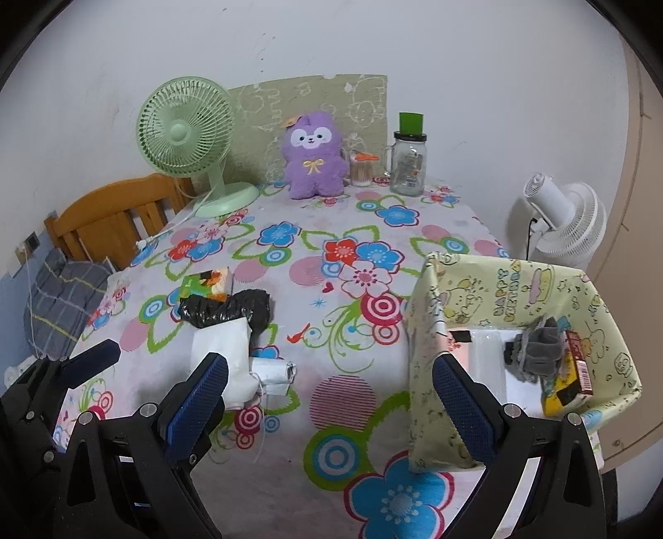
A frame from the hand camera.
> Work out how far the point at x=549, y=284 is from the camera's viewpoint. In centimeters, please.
18.4cm
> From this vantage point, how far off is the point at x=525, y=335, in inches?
7.4in
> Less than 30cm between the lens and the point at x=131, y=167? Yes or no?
no
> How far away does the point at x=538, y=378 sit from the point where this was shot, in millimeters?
184mm
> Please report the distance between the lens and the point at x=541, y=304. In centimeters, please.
19.8cm
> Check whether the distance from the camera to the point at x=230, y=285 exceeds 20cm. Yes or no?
yes
